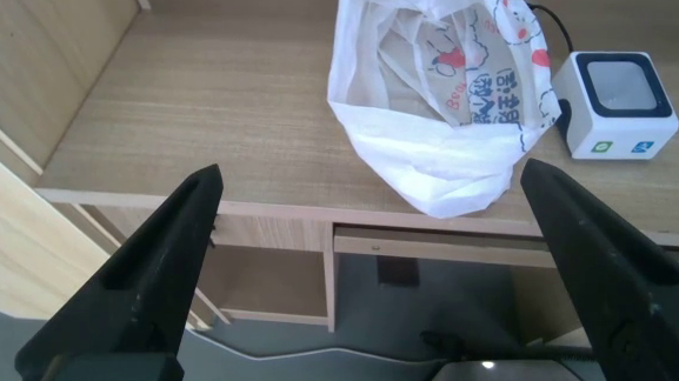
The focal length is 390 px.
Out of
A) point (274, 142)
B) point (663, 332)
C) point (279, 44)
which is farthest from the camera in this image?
point (279, 44)

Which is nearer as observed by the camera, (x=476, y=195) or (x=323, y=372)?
(x=476, y=195)

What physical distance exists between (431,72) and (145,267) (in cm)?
48.0

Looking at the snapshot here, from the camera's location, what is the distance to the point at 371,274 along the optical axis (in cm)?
108.6

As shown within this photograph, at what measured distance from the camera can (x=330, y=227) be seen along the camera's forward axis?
460mm

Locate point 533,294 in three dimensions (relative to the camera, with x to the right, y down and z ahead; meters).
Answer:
(0.474, 0.255, 0.945)

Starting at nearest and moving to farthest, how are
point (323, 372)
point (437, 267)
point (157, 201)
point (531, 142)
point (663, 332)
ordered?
1. point (663, 332)
2. point (531, 142)
3. point (157, 201)
4. point (323, 372)
5. point (437, 267)

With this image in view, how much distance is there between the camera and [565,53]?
1.797 ft

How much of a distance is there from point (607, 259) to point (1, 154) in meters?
0.48

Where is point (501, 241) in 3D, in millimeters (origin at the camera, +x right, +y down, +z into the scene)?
(203, 64, 486)

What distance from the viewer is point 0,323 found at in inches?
38.92

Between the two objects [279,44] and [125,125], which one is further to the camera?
[279,44]

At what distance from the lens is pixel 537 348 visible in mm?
956

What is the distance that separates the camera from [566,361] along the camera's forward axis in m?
0.93

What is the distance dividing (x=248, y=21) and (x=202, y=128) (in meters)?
0.21

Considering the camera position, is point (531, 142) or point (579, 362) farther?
point (579, 362)

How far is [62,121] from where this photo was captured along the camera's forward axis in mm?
434

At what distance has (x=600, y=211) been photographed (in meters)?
0.10

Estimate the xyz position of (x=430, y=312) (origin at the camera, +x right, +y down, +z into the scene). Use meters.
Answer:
(0.241, 0.325, 1.031)

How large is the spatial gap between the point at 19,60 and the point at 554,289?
0.99m

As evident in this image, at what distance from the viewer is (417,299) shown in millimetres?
1050

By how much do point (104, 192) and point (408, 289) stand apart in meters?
0.84

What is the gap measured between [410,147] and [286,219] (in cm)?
17.4
